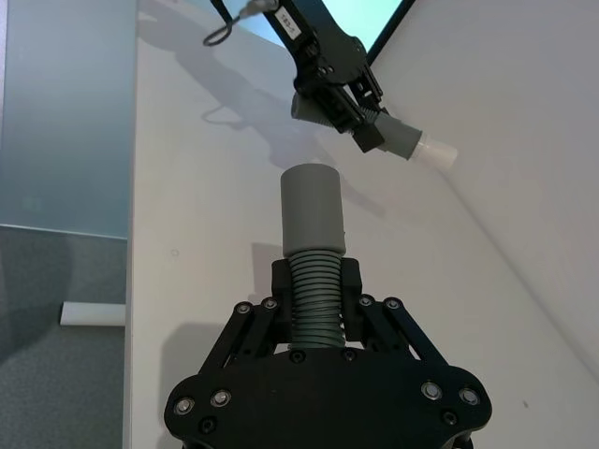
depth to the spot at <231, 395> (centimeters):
11
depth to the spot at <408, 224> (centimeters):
43
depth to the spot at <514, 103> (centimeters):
53
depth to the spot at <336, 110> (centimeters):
27
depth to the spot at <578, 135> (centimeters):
46
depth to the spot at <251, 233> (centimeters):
29
